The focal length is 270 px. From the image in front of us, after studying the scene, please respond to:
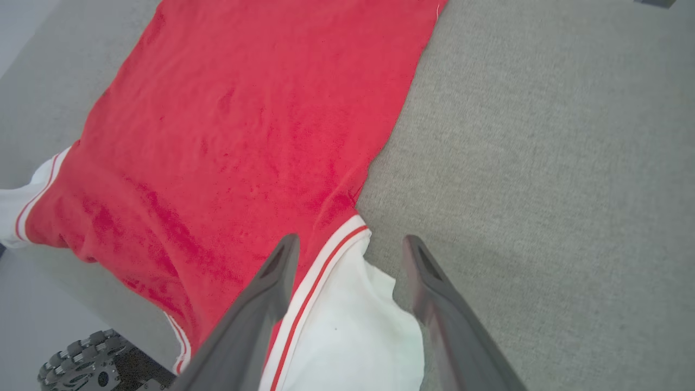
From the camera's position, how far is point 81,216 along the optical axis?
24.8 centimetres

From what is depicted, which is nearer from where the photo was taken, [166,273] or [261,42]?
[166,273]

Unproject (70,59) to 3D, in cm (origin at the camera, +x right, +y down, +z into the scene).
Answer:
(-37.2, -18.3, 34.1)

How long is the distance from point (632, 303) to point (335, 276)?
0.201 meters

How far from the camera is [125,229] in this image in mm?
243

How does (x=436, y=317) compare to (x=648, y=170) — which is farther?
(x=648, y=170)

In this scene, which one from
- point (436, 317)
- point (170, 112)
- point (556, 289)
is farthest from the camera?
point (170, 112)

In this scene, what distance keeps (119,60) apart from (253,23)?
0.581 ft

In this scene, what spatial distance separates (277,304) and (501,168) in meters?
0.193

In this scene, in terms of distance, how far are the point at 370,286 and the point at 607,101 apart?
24.3 centimetres

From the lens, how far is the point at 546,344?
173mm

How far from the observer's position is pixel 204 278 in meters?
0.219

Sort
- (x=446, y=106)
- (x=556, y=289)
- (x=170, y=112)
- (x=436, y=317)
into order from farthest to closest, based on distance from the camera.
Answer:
(x=170, y=112) → (x=446, y=106) → (x=556, y=289) → (x=436, y=317)

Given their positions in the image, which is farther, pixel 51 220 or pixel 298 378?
pixel 51 220

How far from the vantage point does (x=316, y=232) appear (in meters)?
0.209

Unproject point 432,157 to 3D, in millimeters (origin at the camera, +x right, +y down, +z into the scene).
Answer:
(68, -30, 213)

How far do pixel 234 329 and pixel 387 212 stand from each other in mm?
156

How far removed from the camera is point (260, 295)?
7.8 centimetres

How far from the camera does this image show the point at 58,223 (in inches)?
9.63

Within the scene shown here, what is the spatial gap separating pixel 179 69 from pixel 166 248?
191 millimetres

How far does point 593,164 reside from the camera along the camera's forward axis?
0.197 m

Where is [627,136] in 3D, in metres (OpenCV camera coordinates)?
(0.220, -0.046, 0.201)

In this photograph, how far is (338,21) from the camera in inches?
10.56
